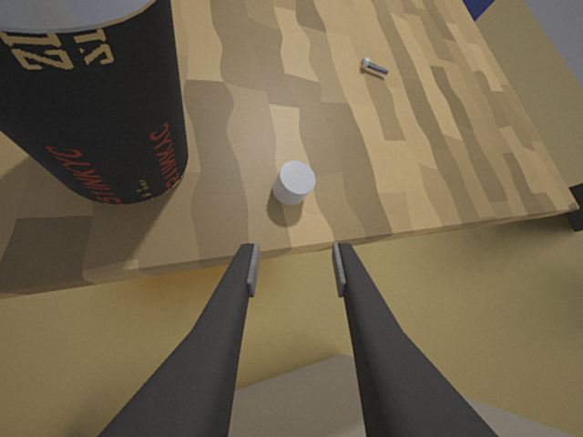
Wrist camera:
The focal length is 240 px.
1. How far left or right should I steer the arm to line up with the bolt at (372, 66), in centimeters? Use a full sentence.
The horizontal offset in the image from the tool tip to the bolt at (372, 66) is 9 cm right.
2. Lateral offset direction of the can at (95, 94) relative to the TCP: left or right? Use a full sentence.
In this image, the can at (95, 94) sits on the gripper's left.
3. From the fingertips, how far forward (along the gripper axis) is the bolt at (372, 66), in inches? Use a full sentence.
Measured along the approach axis, the fingertips are short of the bolt at (372, 66) by 9 in.
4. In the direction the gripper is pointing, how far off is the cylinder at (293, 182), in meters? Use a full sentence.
The forward offset of the cylinder at (293, 182) from the gripper's fingertips along the gripper's axis is 0.07 m.
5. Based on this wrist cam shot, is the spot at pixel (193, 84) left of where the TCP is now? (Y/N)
Y
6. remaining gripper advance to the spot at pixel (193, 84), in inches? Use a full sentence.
In the pointing direction, the distance still to close between the jaws and the spot at pixel (193, 84) is 5 in.
